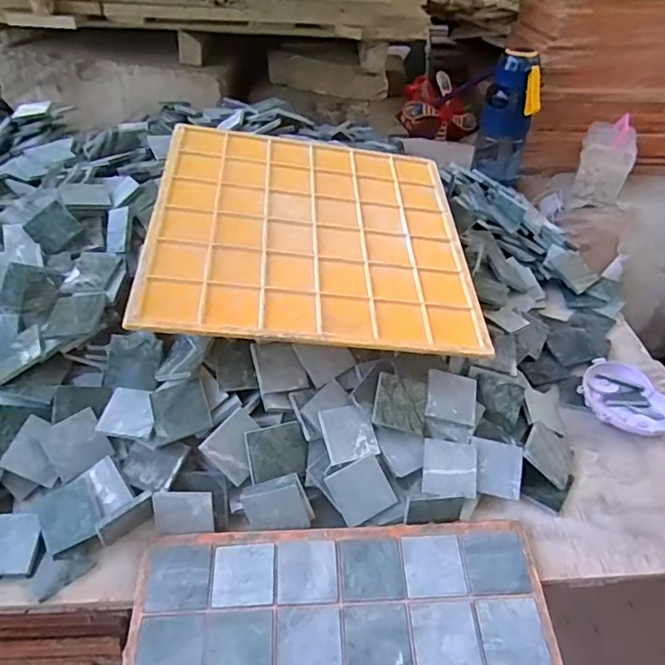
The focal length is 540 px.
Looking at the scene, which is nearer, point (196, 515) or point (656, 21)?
point (196, 515)

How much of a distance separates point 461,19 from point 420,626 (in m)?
1.355

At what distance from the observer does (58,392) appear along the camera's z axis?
490 mm

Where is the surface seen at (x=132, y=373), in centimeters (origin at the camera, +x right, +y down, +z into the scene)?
(-19.0, 3.9, 51.1)

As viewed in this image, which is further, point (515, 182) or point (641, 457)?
point (515, 182)

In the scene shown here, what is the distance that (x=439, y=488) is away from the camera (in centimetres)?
47.8

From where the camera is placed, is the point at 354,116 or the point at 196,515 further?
the point at 354,116

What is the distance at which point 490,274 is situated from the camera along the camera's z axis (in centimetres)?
62.4

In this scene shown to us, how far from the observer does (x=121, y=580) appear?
0.452 m

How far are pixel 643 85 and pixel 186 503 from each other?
3.237 ft

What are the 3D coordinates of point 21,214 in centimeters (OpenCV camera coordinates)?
(-34.5, -13.2, 59.9)

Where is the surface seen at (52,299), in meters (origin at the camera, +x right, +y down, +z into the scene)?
(-0.279, -0.032, 0.537)

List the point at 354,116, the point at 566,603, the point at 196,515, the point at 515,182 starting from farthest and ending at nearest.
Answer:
1. the point at 354,116
2. the point at 515,182
3. the point at 566,603
4. the point at 196,515

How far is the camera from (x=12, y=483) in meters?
0.474

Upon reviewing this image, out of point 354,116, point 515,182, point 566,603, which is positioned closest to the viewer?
point 566,603

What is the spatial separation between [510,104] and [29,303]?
768 millimetres

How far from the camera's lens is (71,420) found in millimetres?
484

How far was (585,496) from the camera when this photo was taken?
0.502 meters

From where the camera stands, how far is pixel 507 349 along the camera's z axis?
559 mm

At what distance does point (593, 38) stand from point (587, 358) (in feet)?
2.022

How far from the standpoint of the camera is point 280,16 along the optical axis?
0.993m

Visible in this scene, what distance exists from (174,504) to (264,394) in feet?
0.391

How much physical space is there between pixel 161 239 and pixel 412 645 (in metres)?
0.408
